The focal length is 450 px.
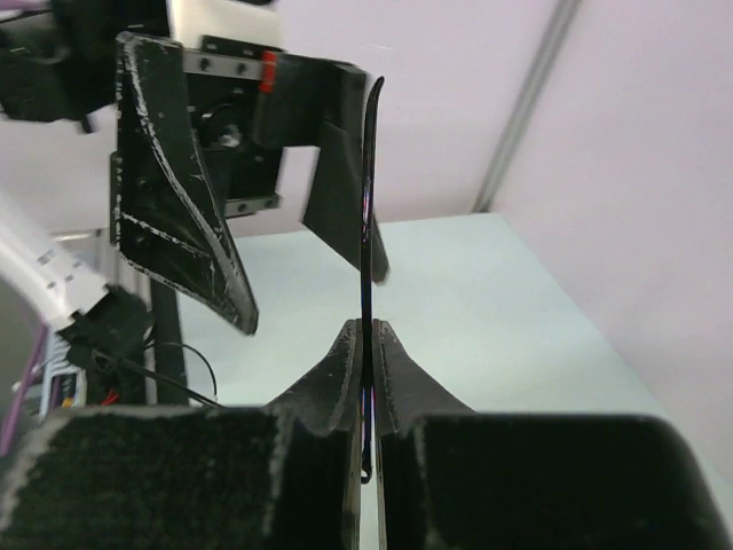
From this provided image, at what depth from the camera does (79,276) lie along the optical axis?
0.477 meters

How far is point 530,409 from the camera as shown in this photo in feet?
2.200

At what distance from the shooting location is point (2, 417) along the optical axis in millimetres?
533

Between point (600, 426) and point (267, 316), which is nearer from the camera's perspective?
point (600, 426)

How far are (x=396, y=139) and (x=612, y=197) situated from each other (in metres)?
0.401

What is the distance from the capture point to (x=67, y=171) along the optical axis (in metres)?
0.701

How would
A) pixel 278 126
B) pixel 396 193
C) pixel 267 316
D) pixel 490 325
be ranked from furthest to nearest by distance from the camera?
pixel 396 193 → pixel 490 325 → pixel 267 316 → pixel 278 126

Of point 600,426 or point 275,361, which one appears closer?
point 600,426

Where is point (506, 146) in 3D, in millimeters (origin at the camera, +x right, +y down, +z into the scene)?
(290, -284, 959)

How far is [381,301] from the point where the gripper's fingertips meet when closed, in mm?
627

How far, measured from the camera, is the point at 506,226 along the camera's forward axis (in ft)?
3.300

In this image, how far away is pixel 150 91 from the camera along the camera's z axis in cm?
17.6

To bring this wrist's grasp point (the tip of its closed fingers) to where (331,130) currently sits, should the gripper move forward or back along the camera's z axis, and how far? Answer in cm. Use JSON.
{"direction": "forward", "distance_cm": 11.3}

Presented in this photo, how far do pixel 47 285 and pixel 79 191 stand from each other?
0.349 m

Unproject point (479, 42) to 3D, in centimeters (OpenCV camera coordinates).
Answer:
(19.1, -41.8, 79.0)

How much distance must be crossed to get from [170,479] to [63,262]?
1.759 feet

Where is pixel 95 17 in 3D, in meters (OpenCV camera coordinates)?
(-0.143, -0.134, 0.229)

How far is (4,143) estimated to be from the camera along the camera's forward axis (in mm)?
644

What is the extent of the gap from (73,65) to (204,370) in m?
0.460

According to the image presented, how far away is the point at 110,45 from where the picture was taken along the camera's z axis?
0.241 metres

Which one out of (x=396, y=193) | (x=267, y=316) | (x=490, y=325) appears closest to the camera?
(x=267, y=316)

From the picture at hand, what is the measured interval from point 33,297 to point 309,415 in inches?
20.00

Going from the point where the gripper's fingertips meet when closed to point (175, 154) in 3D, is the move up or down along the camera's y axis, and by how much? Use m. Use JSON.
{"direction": "up", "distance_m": 0.069}

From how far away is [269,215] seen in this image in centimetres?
88.0

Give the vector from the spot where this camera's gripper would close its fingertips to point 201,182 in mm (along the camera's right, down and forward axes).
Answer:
(-72, -58, 42)

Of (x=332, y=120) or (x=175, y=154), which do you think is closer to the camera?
(x=175, y=154)

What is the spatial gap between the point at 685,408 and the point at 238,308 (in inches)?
29.82
